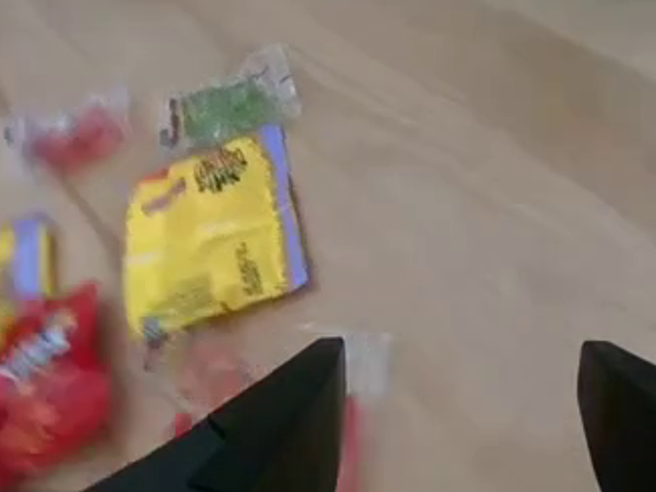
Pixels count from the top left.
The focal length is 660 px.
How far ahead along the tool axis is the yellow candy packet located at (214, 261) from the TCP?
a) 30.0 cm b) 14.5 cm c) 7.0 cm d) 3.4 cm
b

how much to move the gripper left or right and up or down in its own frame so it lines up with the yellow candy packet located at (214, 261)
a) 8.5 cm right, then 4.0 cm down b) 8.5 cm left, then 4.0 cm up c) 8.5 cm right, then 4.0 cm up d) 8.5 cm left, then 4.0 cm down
d

